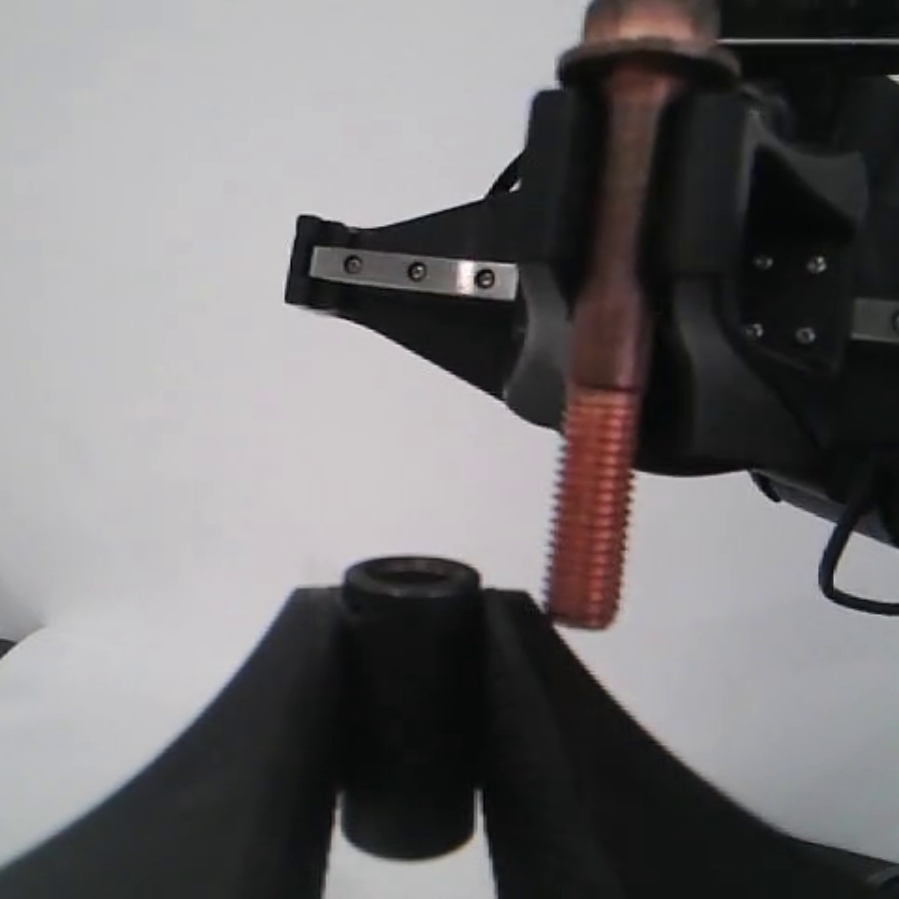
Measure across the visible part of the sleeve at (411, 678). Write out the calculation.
Actual span ≈ 3.3 cm
Endpoints: (411, 557), (411, 860)
Span in the image = 860 − 557 = 303 px
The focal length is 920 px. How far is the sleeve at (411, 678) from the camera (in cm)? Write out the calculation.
Depth = focal length × actual span / span in the image = 920 × 3.3 / 303 = 10.0 cm
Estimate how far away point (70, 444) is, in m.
0.78
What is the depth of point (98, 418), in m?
0.77
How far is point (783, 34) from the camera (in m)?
0.19
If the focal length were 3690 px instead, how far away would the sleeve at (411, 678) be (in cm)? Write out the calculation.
Depth = focal length × actual span / span in the image = 3690 × 3.3 / 303 = 40.2 cm
